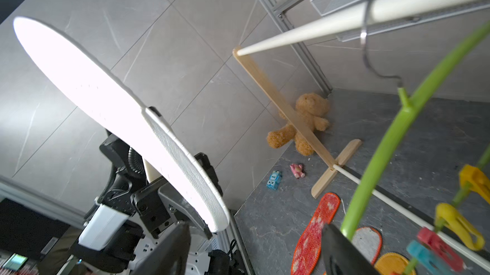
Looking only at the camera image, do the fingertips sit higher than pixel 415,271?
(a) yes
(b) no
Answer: a
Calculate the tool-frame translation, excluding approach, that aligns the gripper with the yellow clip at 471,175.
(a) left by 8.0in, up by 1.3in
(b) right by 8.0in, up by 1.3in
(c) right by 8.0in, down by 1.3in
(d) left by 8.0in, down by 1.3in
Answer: c
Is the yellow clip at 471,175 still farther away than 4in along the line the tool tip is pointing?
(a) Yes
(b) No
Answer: b
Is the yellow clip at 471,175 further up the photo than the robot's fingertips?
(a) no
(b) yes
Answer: b
